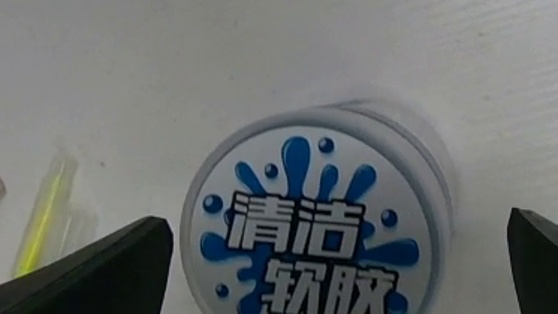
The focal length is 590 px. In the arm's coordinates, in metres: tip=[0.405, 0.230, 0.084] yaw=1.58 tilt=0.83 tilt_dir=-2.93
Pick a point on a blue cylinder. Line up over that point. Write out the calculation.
Blue cylinder: at (317, 244)
Spot straight below the gripper: (338, 227)
Offset right in the picture ≈ -0.001 m
Offset up in the picture ≈ -0.002 m
Picture right, in the arm's axes = (cos(yaw), sin(yaw)) = (cos(1.58), sin(1.58)) = (-0.009, 1.000)
Picture up, in the arm's axes = (-sin(yaw), cos(yaw)) = (-1.000, -0.009)
Move = offset right · picture right + offset up · picture up = -0.001 · (-0.009, 1.000) + (-0.002) · (-1.000, -0.009) = (0.002, -0.001) m
Target = tip + move = (0.405, 0.230) + (0.002, -0.001) = (0.407, 0.229) m
Distance to move = √(0.002² + (-0.001)²) = 0.002 m
Lined up to begin with (within 0.02 m)? 0.002 < 0.02, so yes
